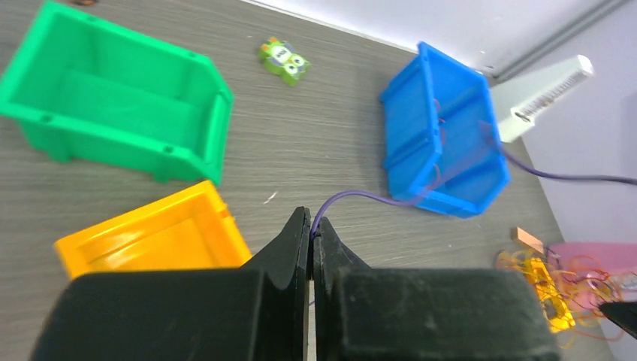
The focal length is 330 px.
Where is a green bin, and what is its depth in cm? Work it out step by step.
Position in the image: (118, 99)
Edges: (99, 161), (144, 36)
Size in pixels = √((144 − 99)² + (161 − 36)²) = 133 px
Real size ≈ 13.0 cm
Depth = focal length × real size ÷ size in pixels = 330 × 13.0 ÷ 133 = 32.3 cm
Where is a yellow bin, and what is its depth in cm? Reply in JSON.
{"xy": [178, 233], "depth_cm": 33.5}
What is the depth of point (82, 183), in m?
0.312
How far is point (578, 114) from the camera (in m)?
0.733
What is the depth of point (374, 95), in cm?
57.7
